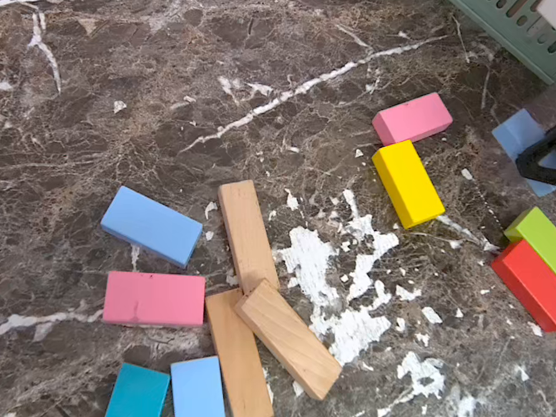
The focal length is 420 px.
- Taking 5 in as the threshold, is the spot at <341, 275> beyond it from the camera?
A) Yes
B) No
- A
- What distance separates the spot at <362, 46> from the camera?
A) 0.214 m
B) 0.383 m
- B
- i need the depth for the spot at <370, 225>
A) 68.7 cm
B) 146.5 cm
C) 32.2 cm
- C
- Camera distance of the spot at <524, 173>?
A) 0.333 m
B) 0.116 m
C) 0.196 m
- A
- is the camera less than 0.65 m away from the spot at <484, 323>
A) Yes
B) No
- A
